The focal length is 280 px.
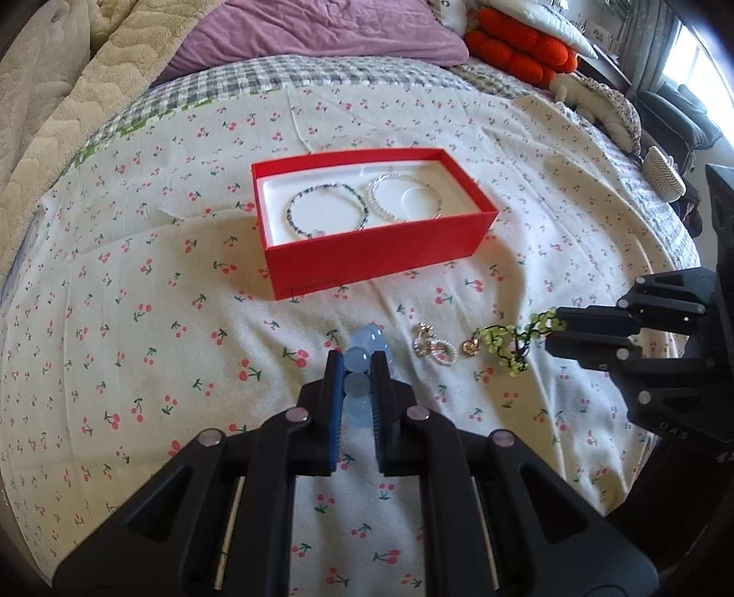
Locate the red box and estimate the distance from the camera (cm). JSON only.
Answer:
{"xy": [381, 250], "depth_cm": 19.1}

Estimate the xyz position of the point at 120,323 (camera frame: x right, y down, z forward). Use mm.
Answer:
(-186, 27, 166)

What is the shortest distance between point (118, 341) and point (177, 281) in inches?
2.83

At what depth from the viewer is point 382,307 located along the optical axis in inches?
8.05

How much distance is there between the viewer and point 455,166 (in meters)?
0.231

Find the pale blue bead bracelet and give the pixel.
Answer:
[360,356]

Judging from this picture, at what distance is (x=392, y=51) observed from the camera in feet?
1.574

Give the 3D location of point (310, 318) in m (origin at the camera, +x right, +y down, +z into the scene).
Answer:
(-0.031, 0.020, 0.195)

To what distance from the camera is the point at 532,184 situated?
32.5 cm

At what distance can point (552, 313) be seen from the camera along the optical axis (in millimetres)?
134

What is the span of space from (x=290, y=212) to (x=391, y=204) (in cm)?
7.9

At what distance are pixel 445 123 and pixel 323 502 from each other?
1.590 feet

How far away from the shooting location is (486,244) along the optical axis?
24.4cm

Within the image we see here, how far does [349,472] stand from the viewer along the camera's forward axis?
0.477 feet

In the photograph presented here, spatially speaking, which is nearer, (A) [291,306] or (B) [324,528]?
(B) [324,528]

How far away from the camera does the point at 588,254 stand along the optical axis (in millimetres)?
266

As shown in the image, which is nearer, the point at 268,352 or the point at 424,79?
the point at 268,352

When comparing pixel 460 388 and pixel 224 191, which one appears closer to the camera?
pixel 460 388

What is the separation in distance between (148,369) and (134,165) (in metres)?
0.265
